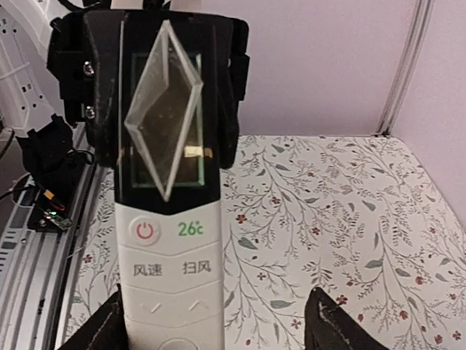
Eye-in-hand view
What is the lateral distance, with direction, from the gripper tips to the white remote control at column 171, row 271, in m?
Left: 0.012 m

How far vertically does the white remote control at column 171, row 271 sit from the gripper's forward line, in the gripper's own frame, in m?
Up: 0.026 m

